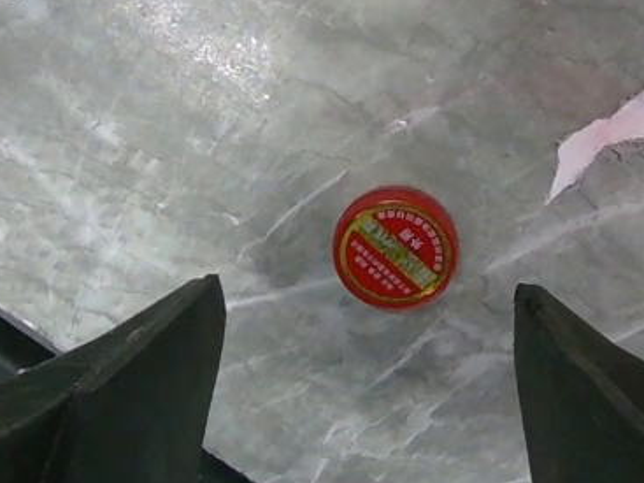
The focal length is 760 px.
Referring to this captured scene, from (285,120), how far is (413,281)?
0.140 feet

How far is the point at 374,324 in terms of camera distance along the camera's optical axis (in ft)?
0.565

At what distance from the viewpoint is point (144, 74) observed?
15.8 cm

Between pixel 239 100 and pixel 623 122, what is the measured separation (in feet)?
0.254

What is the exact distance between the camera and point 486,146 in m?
0.152

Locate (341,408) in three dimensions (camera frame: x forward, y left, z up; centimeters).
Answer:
(18.3, -0.5, -3.9)

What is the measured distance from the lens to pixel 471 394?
0.576ft

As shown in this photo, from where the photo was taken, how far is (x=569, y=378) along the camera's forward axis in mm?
95

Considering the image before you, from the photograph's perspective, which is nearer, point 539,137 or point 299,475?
point 539,137

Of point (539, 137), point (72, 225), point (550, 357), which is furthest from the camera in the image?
point (72, 225)

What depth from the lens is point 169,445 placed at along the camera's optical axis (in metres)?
0.116

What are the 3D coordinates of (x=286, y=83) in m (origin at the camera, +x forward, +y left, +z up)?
(0.153, 0.007, 0.032)

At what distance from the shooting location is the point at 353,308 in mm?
171

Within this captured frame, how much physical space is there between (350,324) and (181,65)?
0.067m

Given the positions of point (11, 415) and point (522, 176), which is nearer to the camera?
point (11, 415)

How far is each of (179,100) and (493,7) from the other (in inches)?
2.60

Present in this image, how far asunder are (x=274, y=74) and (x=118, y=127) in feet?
0.118

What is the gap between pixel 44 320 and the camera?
0.610ft

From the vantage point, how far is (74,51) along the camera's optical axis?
158 millimetres

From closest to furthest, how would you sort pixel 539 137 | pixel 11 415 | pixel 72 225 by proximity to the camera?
pixel 11 415 < pixel 539 137 < pixel 72 225

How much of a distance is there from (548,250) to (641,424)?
0.085 metres

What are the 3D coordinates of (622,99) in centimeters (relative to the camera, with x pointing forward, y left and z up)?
(14.3, -5.9, 2.8)
